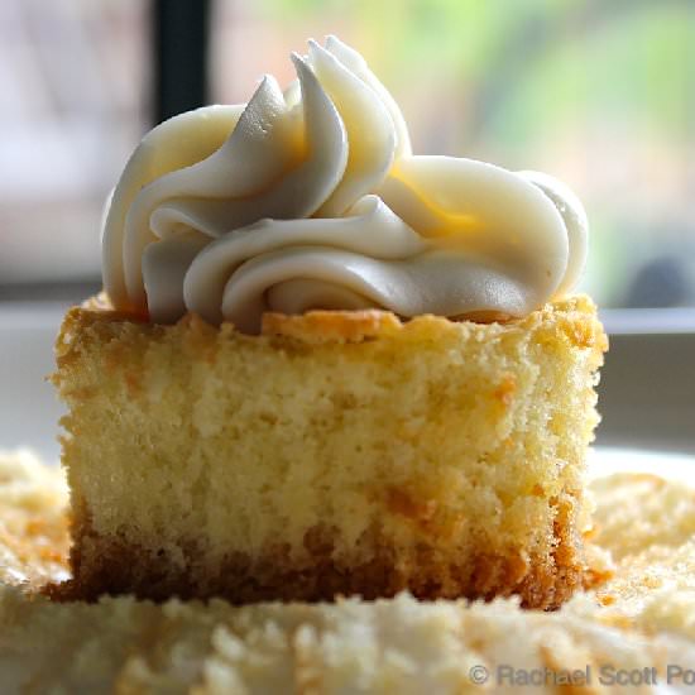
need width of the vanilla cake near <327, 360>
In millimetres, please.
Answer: roughly 50 mm
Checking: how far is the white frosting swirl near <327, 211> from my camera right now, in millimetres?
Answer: 165 mm from the camera.
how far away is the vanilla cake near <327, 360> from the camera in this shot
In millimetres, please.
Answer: The depth is 152 mm.
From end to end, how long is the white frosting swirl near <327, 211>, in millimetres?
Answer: 46 mm.
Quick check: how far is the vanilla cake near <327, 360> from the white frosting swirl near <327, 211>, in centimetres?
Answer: Approximately 1.9 cm.
